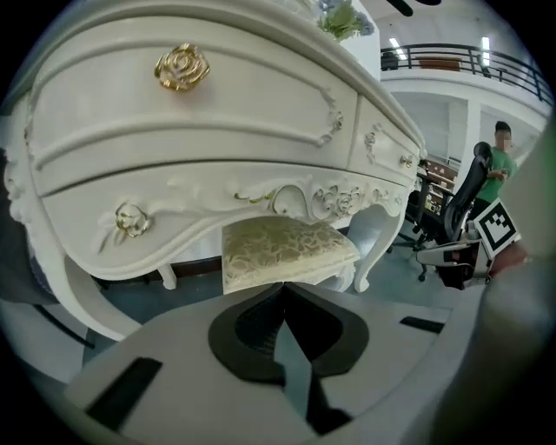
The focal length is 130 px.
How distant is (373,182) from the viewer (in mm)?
201

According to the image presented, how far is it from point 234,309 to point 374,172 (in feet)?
0.893

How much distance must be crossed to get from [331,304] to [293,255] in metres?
0.205

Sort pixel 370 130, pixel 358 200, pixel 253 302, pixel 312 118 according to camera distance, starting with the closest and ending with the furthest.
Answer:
pixel 253 302, pixel 312 118, pixel 370 130, pixel 358 200

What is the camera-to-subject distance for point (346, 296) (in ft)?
0.252

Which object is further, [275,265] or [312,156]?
[275,265]

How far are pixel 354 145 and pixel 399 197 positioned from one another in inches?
9.89

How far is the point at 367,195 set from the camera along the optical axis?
0.207 m

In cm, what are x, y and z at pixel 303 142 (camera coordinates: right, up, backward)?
(2.5, 7.8, -11.6)

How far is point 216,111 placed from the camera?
0.069 metres

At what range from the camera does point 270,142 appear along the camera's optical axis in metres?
0.101

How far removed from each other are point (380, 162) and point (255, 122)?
225 mm

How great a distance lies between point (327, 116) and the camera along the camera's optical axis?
4.41 inches

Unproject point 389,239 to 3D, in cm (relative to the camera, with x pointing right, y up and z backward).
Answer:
(49.0, -8.0, -47.4)

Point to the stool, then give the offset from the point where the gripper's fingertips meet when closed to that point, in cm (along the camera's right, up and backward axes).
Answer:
[282,247], offset (0.1, -0.2, -16.8)

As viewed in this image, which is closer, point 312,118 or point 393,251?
point 312,118

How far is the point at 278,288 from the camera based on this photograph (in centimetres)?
9.4

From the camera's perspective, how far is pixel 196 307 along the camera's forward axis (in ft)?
0.212
